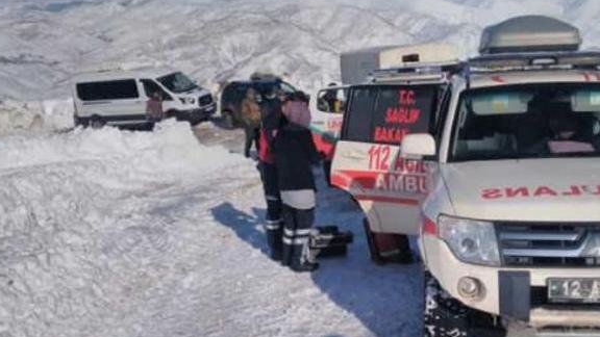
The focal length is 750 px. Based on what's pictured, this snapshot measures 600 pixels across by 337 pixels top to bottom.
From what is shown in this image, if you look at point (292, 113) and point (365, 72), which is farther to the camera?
point (365, 72)

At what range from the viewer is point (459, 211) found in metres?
4.65

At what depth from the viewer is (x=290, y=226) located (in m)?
8.00

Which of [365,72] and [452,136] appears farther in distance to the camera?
[365,72]

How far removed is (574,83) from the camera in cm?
587

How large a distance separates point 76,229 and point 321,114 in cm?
633

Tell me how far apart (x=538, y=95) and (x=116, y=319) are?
13.7 ft

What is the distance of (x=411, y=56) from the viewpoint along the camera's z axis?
20232 mm

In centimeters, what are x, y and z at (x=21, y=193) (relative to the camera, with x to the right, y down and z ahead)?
(-427, 39, 1155)

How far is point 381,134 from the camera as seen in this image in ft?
24.5

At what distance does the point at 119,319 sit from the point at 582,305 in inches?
163

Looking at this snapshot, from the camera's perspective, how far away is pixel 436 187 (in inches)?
206

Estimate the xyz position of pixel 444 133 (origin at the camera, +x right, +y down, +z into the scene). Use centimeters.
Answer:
(114, -27, 586)

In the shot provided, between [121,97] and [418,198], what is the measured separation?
72.0ft

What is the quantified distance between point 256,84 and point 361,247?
1901 centimetres

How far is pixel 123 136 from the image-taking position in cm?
1898

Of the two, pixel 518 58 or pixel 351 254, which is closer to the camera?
pixel 518 58

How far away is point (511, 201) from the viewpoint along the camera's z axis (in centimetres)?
454

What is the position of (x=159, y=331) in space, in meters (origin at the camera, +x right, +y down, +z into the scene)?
(-1.20, 1.39, 6.45)

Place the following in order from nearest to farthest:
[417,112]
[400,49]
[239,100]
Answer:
[417,112] → [400,49] → [239,100]

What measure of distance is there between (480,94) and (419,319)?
1.92 m

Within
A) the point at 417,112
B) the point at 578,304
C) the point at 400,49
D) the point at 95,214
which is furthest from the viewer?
the point at 400,49

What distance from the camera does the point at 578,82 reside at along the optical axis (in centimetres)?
587
